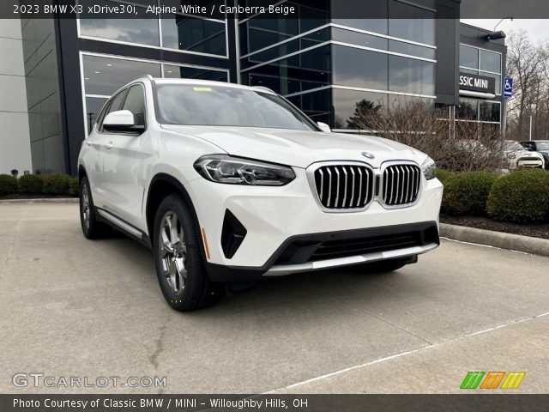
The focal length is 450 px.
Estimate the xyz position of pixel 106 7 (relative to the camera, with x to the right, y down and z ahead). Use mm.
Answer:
(-5053, -5983, 13664)

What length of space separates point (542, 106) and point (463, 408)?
50.0 metres

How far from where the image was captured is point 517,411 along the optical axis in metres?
2.13

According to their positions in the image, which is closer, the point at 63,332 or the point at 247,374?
the point at 247,374

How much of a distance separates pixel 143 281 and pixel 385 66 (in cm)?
1406

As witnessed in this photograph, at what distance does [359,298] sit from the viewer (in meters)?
3.65

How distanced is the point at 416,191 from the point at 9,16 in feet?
62.7

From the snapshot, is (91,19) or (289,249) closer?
(289,249)

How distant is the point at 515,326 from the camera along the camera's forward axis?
3.08 m

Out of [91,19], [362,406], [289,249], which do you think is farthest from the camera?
[91,19]

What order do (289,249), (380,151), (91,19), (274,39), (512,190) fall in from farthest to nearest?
(274,39) > (91,19) > (512,190) > (380,151) > (289,249)

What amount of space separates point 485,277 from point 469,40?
24.7m

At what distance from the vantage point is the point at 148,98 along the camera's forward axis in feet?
13.3

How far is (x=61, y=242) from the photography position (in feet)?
19.6

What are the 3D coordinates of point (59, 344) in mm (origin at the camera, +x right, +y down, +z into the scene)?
(-1327, 856, 2801)

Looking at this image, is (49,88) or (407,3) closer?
(49,88)

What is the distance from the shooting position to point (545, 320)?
126 inches

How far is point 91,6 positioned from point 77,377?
13571mm

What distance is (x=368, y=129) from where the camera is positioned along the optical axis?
409 inches

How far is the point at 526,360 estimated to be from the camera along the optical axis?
8.55 feet

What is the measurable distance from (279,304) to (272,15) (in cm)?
1442

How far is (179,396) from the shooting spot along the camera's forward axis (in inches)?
89.0

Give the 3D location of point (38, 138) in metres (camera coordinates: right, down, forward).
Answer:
(-8.46, -2.41, 16.23)
